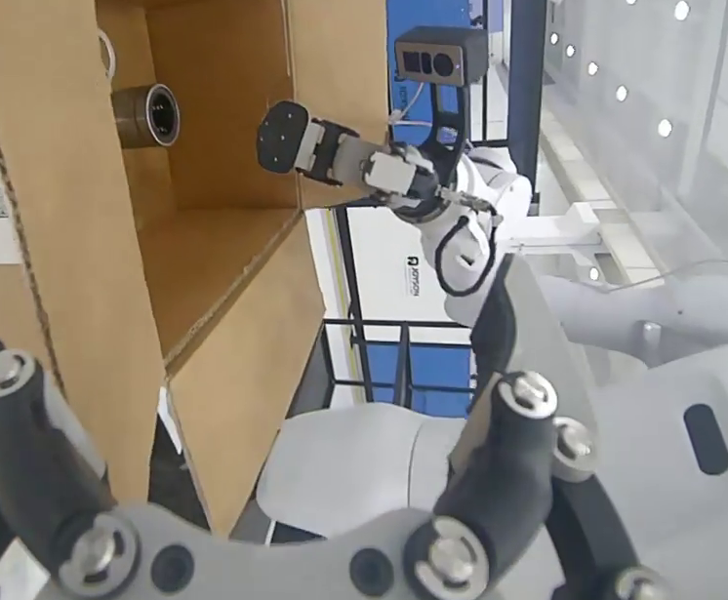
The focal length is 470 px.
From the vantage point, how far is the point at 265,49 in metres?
0.42

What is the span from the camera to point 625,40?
5853mm

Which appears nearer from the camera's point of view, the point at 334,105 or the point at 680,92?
the point at 334,105

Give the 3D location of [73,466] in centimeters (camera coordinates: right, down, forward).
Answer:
(-4.3, 2.6, 6.6)

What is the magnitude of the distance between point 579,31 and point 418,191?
24.172 feet

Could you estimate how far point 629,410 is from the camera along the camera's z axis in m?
0.50

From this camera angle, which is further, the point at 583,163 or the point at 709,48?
the point at 583,163

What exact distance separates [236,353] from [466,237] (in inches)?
8.42

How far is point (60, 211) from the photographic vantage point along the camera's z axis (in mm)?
122

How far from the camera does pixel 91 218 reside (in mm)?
139

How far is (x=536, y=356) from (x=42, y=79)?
0.14 meters

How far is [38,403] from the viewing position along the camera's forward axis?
6.8 cm

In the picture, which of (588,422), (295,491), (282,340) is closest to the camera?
(588,422)

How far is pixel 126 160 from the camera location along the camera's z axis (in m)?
0.40

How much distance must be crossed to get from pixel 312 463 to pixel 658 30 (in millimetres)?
6621

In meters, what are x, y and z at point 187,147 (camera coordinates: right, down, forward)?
(-0.191, -0.166, 0.477)

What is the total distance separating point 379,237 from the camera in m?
3.71

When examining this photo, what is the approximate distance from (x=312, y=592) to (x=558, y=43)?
25.071 feet

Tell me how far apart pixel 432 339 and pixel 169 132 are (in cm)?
392.4

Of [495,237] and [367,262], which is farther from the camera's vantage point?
[367,262]

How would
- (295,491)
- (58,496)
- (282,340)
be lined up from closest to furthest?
1. (58,496)
2. (282,340)
3. (295,491)

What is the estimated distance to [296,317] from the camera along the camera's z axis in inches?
17.07

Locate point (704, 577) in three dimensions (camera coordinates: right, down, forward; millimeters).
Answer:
(245, 199, 388)
